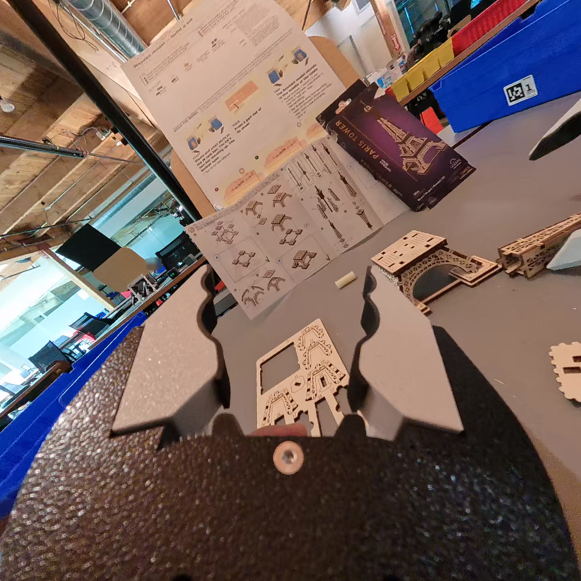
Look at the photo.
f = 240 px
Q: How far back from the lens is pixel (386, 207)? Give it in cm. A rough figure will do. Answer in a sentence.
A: The distance between the lens and pixel (386, 207) is 36 cm.
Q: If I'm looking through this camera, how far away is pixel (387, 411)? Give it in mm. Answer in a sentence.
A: The z-distance from the camera to pixel (387, 411) is 64 mm.
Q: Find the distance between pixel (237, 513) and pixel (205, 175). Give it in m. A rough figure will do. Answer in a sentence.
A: The real-world distance between pixel (237, 513) and pixel (205, 175) is approximately 0.47 m.
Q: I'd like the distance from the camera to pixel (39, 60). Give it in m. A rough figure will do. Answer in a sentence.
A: In this image, the depth of pixel (39, 60) is roughly 2.14 m.
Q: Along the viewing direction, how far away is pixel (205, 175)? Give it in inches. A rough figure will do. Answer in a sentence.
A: The camera sees pixel (205, 175) at a depth of 17 in.
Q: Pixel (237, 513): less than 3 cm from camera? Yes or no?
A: No.
